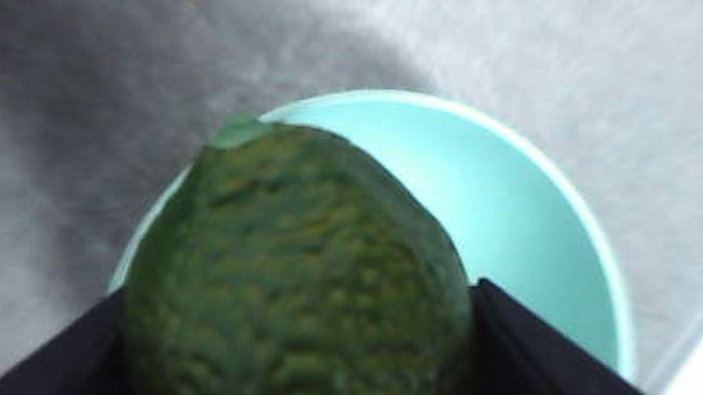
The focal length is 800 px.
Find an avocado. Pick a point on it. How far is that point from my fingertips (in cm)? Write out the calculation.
Where the fingertips would meet: at (316, 304), depth ≈ 12.3 cm
Avocado: at (303, 357), depth ≈ 9.0 cm
Ahead = object depth - fingertip depth = 9.0 - 12.3 = -3.3 cm
Right of the fingertips ≈ -0.2 cm
Down from the fingertips ≈ -0.2 cm
Straight-line distance = √(ahead² + right² + down²) = √((-3.3)² + (-0.2)² + (-0.2)²) = 3.3 cm
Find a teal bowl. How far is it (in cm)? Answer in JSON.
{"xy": [521, 227], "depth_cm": 20.3}
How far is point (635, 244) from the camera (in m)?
0.251
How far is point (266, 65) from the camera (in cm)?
23.0
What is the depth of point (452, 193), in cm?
21.2
